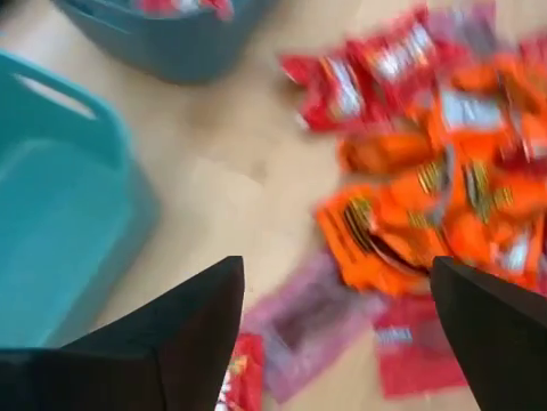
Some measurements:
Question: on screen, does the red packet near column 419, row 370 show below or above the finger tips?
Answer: The red packet near column 419, row 370 appears below the finger tips in the picture.

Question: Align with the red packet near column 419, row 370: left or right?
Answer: Relative to the end effector, the red packet near column 419, row 370 falls on the right.

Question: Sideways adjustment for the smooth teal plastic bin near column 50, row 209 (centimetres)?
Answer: The left/right displacement of the smooth teal plastic bin near column 50, row 209 relative to the tool tip is 18.2 centimetres to the left.

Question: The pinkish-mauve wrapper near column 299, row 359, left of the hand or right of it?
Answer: Compared with the jaws, the pinkish-mauve wrapper near column 299, row 359 is off to the left.

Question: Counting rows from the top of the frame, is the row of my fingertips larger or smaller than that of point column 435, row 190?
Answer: The row number is larger for the fingertips.

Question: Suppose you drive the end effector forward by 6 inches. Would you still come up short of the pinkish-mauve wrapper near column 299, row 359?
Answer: No

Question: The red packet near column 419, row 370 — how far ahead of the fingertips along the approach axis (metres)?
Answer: Measured along the approach axis, the fingertips are short of the red packet near column 419, row 370 by 0.068 metres.

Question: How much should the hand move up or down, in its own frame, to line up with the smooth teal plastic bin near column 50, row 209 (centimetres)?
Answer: In the gripper's frame, the vertical correction needed to align with the smooth teal plastic bin near column 50, row 209 is 2.6 centimetres down.

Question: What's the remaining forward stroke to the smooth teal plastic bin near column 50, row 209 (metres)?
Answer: The forward offset of the smooth teal plastic bin near column 50, row 209 from the gripper's fingertips along the gripper's axis is 0.129 metres.

